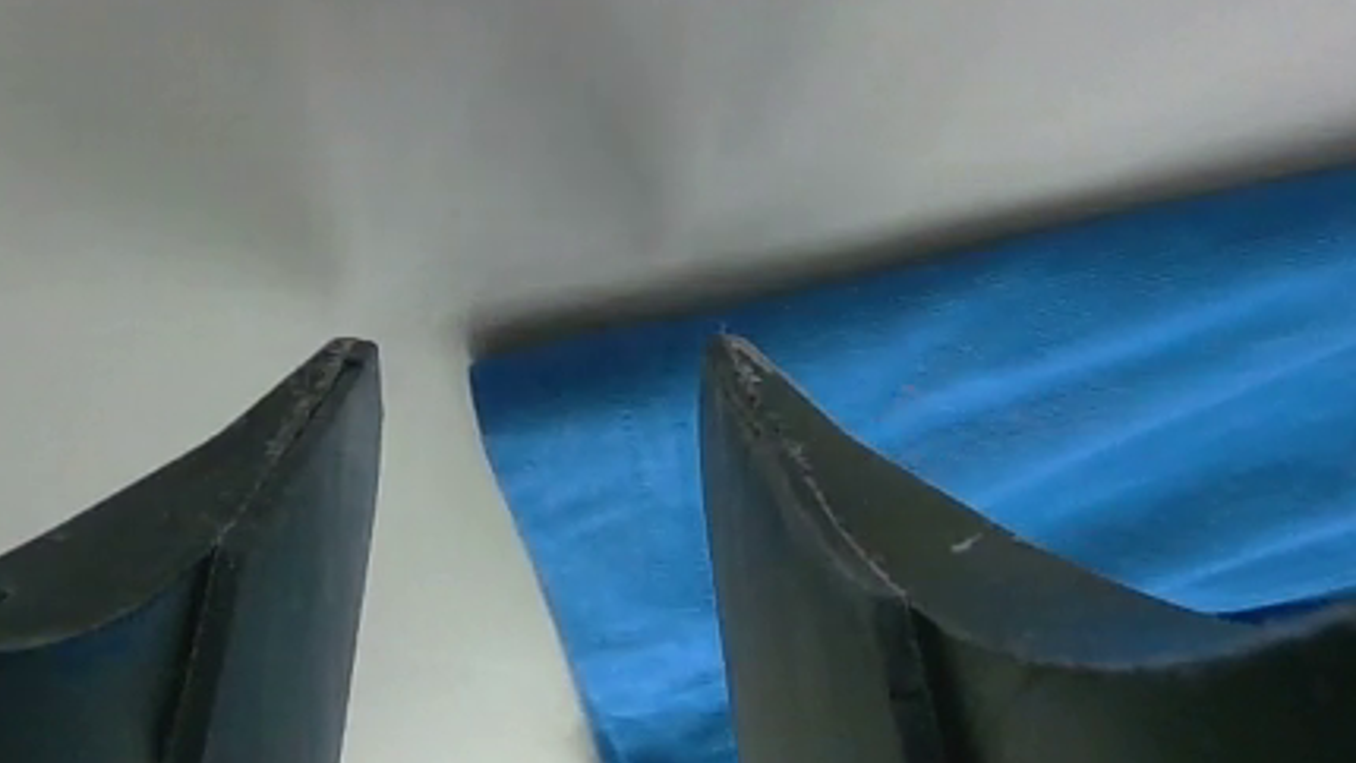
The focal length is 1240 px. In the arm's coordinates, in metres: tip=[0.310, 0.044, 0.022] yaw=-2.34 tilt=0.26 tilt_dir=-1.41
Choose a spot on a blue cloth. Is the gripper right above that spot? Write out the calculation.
Blue cloth: pixel (1244, 398)
Where the gripper would land: (519, 295)
Gap right in the picture ~ 0.115 m
Gap up in the picture ~ -0.037 m
Picture right, in the arm's axes = (cos(yaw), sin(yaw)) = (cos(-2.34), sin(-2.34)) = (-0.696, -0.718)
Picture up, in the arm's axes = (-sin(yaw), cos(yaw)) = (0.718, -0.696)
Move = gap right * picture right + gap up * picture up = 0.115 * (-0.696, -0.718) + (-0.037) * (0.718, -0.696) = (-0.107, -0.057) m
Goal = tip + move = (0.310, 0.044) + (-0.107, -0.057) = (0.203, -0.013) m
Length of the move = sqrt((-0.107)**2 + (-0.057)**2) = 0.121 m
Lined up (within 0.02 m)? 0.121 >= 0.02, so no
